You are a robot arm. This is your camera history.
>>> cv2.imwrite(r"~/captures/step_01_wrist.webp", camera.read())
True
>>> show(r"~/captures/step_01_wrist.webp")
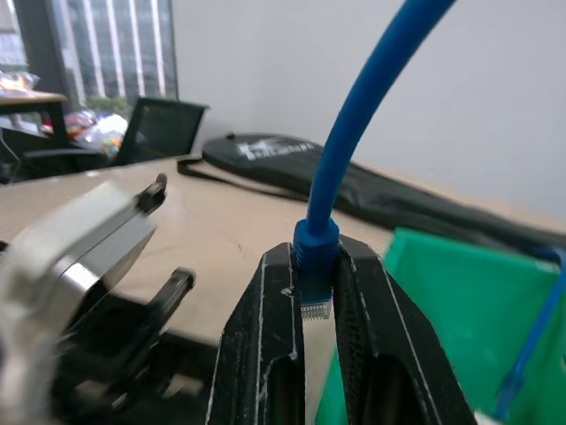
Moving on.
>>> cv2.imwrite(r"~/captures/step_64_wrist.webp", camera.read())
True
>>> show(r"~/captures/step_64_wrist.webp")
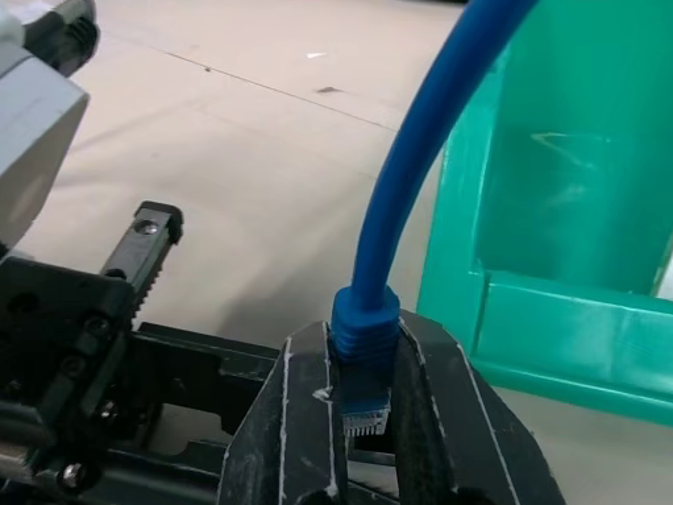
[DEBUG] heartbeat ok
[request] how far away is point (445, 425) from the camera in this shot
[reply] 64 millimeters
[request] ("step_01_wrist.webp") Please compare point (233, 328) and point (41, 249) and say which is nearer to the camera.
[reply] point (233, 328)
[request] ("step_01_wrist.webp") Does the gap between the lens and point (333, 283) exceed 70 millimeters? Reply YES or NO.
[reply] YES
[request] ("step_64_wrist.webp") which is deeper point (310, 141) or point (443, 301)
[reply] point (310, 141)
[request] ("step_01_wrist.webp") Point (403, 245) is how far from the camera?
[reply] 217 millimeters
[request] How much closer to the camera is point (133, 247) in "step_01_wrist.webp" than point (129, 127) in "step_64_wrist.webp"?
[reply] 121 millimeters
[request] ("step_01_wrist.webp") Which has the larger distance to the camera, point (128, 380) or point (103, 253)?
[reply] point (128, 380)
